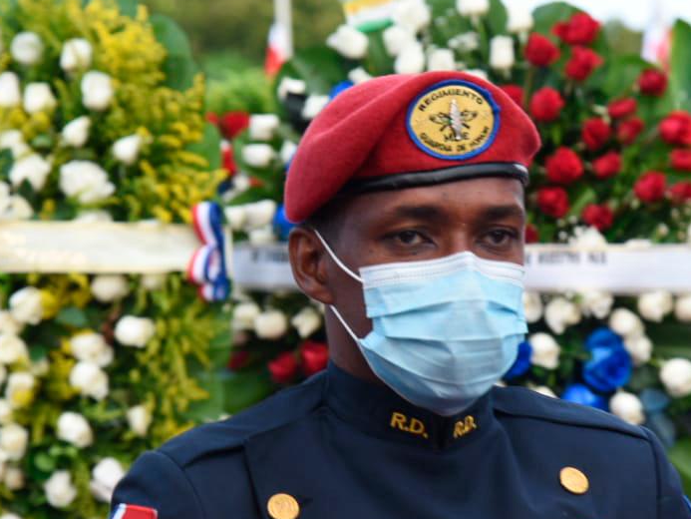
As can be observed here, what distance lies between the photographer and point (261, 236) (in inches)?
188

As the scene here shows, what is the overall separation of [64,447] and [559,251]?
166 centimetres

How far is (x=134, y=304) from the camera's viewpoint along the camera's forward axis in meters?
4.28

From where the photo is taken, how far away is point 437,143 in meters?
2.22

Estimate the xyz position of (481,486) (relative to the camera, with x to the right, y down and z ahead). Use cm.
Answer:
(22, 37, 227)

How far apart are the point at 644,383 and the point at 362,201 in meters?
2.53

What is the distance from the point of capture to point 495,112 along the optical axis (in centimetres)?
229

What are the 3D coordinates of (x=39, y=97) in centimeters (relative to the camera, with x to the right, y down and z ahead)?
(-94, -50, 428)

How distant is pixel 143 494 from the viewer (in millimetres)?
2129

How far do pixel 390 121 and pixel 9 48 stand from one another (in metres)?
2.55

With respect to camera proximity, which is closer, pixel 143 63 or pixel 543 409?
pixel 543 409

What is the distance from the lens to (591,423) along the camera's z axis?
2460 millimetres

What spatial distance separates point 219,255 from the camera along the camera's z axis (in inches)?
169

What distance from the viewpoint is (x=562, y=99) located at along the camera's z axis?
4.64 metres

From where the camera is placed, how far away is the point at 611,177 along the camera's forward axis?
4582mm

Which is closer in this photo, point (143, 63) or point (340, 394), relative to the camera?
point (340, 394)

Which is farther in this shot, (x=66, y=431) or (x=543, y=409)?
(x=66, y=431)

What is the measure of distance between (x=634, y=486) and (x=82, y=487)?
2.20 m

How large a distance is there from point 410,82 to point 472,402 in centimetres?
53

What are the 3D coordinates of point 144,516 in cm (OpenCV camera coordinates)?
(-30, 38, 209)

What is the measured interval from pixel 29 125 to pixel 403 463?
2384 millimetres
